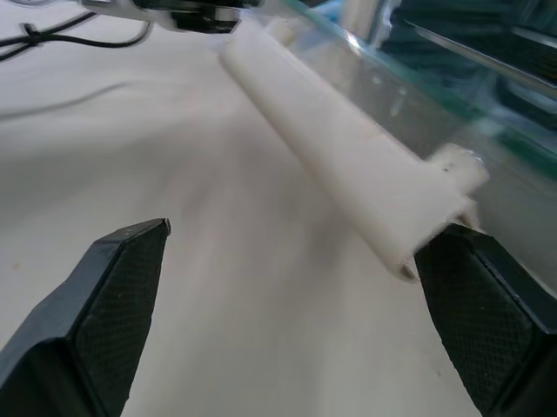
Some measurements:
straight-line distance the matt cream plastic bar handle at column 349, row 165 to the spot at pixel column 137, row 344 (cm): 6.6
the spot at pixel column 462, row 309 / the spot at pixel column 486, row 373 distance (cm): 1.3
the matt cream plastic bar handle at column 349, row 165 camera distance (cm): 9.0
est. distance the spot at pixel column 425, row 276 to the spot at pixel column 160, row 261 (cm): 6.7
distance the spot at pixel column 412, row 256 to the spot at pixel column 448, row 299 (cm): 1.4
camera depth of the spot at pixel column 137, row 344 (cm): 7.5
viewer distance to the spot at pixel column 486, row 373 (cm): 6.6
